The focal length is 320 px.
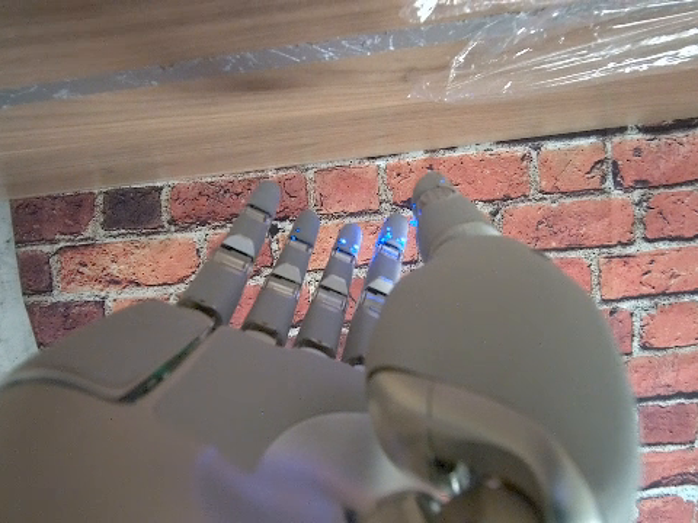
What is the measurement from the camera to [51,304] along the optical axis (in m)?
0.431

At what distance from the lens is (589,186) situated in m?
0.437

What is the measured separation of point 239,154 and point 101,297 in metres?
0.280

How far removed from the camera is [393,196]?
434 millimetres

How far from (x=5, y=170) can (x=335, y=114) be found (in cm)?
32.5

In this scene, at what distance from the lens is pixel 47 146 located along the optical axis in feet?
0.848

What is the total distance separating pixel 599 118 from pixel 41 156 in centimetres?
56.7

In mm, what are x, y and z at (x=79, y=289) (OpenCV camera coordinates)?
(-369, 36, 431)

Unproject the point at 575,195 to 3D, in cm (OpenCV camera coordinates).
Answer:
(29.7, -8.0, 43.8)

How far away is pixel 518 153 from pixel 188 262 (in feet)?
1.504

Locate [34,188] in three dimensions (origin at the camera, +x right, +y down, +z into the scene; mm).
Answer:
(-383, -82, 386)

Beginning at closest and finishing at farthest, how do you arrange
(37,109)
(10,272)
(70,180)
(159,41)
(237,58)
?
(159,41) → (237,58) → (37,109) → (70,180) → (10,272)

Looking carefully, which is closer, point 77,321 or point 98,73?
point 98,73

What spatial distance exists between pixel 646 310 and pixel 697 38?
35.4 cm

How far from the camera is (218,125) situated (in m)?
0.263

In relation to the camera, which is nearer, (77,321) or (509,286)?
(509,286)

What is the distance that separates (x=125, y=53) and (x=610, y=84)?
13.70 inches

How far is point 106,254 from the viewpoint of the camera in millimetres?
431

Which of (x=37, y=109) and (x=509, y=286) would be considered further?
(x=37, y=109)

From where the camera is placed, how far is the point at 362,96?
241mm

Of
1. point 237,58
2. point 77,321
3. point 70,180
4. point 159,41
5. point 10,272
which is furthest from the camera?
point 10,272

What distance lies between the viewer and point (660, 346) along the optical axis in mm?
453

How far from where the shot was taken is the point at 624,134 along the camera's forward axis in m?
0.435
